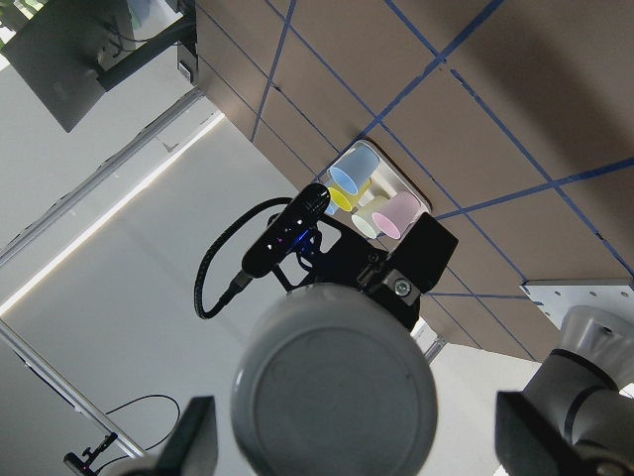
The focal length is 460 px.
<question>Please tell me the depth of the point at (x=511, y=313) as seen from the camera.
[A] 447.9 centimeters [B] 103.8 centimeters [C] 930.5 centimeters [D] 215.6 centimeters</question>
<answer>B</answer>
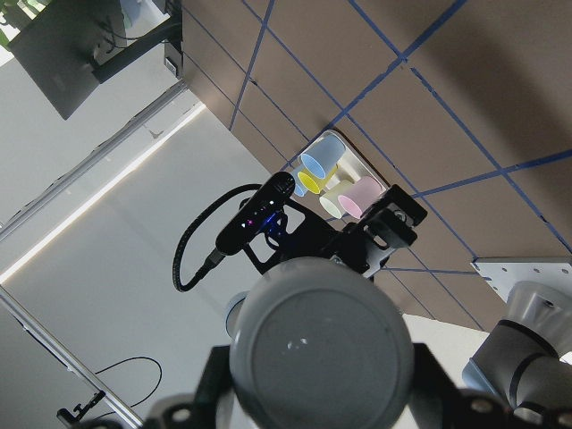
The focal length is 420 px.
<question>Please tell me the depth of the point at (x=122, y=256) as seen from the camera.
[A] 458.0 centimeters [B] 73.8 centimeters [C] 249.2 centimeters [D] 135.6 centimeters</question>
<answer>C</answer>
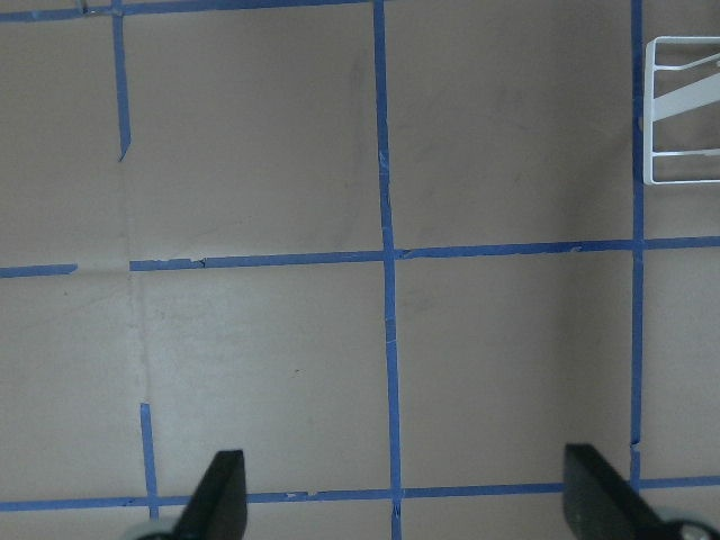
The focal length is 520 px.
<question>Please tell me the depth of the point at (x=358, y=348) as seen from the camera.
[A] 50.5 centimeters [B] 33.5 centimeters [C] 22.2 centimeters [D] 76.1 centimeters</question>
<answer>A</answer>
